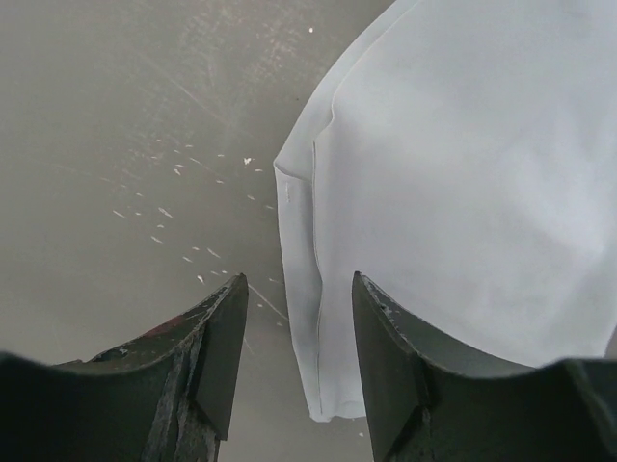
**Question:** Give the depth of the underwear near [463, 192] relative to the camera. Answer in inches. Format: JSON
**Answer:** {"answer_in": 6.3}

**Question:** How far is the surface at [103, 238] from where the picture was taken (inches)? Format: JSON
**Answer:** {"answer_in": 6.3}

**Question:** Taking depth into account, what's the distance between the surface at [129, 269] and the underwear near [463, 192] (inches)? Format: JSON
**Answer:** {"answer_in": 5.8}

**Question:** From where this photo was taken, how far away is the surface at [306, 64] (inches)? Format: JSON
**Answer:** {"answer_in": 5.7}

